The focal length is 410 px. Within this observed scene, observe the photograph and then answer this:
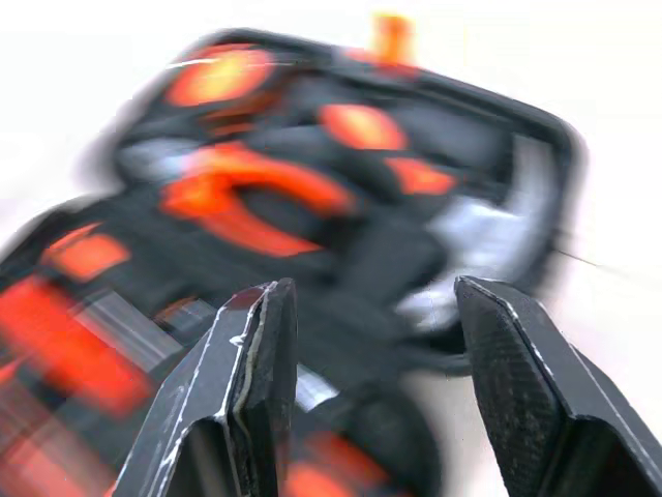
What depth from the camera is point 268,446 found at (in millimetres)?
64

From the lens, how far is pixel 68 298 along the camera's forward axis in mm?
189

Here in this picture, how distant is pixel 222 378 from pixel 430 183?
15.4 centimetres

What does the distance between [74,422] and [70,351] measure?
0.100 feet

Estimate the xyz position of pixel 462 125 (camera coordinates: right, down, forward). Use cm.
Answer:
(7.1, -6.4, 20.7)

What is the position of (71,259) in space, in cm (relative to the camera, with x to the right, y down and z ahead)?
(-12.4, 0.4, 19.9)

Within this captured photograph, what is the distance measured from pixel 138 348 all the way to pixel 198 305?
30 mm

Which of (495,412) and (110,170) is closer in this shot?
(495,412)

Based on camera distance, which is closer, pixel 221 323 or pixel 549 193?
pixel 221 323

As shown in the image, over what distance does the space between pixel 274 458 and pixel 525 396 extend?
0.042 metres

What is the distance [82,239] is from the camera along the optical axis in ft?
0.667

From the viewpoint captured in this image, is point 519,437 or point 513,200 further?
point 513,200

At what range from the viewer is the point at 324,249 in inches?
7.29

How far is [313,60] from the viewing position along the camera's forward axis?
23.3 centimetres

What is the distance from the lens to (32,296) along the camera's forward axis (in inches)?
7.60

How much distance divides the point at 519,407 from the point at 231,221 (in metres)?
0.156

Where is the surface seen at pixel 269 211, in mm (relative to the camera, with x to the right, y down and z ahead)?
(-27, -18, 197)

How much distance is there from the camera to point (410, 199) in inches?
7.43

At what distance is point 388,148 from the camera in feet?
0.656

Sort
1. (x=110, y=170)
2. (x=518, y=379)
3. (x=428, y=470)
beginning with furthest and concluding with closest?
(x=110, y=170) > (x=428, y=470) > (x=518, y=379)

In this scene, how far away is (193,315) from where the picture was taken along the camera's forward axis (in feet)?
0.582

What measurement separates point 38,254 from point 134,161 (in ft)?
0.222

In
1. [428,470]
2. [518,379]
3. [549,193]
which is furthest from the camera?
[549,193]
